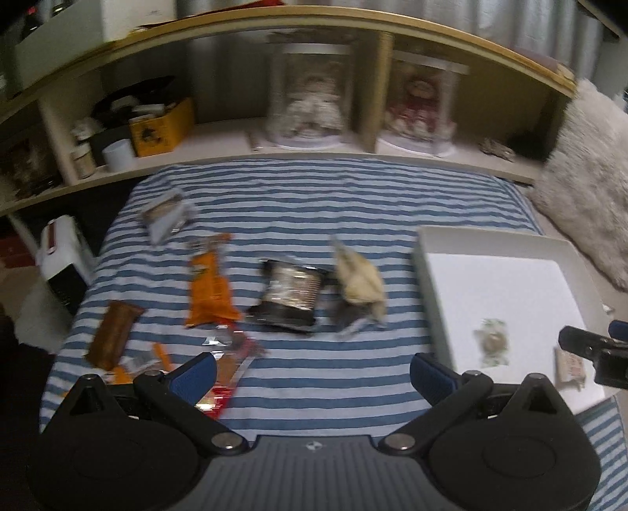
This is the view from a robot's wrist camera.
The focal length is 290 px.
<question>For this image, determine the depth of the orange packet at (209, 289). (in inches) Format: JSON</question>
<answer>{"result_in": 11.7}</answer>
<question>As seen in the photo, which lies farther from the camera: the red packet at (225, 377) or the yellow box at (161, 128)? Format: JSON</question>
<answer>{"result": "yellow box"}</answer>
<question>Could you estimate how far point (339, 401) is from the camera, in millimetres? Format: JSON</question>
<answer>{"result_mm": 269}</answer>
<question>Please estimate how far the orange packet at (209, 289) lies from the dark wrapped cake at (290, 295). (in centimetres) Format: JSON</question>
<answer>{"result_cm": 8.6}</answer>
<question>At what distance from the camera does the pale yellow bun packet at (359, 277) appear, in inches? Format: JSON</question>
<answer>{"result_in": 11.6}</answer>
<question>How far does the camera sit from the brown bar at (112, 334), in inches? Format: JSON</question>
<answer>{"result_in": 10.3}</answer>
